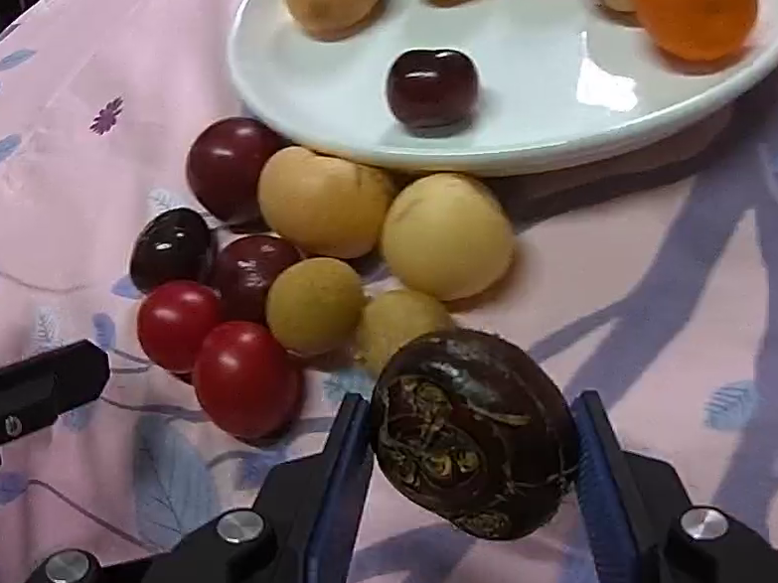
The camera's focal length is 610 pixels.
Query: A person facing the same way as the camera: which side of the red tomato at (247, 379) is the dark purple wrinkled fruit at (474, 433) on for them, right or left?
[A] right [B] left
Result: A
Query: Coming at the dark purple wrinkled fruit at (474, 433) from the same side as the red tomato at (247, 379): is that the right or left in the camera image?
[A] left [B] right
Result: A
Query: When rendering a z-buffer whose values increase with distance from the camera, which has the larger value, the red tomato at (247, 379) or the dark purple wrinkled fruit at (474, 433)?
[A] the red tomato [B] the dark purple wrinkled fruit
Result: A
